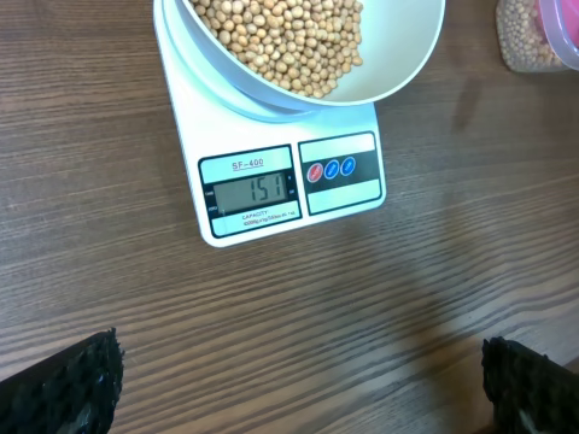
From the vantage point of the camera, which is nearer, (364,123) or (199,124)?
(199,124)

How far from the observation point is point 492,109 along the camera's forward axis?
38.4 centimetres

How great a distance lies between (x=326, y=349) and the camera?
315 millimetres

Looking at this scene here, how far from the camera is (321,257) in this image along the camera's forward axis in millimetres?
314

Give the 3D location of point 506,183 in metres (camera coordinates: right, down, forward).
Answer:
(0.223, -0.034, 0.389)

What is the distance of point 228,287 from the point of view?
0.946 ft

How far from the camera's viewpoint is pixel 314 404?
0.310m

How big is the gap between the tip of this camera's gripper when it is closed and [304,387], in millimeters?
235

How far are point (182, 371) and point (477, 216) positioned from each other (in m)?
0.297

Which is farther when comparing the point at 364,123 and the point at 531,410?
the point at 364,123

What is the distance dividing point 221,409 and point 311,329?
0.087 m

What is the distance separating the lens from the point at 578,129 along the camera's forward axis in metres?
0.432

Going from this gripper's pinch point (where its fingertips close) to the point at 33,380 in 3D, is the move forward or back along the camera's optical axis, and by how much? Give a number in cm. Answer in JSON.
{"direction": "back", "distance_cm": 2.5}

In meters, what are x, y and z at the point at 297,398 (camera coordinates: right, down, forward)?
(0.007, 0.142, 0.306)

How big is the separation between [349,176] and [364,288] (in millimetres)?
97

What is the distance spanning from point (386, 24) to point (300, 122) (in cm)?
8.9

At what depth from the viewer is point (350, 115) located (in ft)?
0.983

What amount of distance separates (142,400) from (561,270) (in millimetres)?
434

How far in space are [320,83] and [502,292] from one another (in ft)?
0.933

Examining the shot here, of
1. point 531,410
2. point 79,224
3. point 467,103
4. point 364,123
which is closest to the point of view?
point 531,410

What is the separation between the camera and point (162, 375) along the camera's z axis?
0.890 feet

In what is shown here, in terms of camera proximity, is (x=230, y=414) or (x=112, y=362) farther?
(x=230, y=414)

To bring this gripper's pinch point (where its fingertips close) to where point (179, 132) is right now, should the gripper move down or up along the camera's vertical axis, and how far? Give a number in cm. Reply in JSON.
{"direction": "up", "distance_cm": 9.0}

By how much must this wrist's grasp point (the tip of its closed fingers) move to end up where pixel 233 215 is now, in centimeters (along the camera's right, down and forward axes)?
(-4.3, -3.5, 17.8)

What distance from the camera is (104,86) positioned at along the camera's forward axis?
0.262 m

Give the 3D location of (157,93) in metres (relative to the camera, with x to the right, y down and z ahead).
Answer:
(-0.090, -0.085, 0.273)

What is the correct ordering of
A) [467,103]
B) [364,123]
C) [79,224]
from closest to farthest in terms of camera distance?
1. [79,224]
2. [364,123]
3. [467,103]
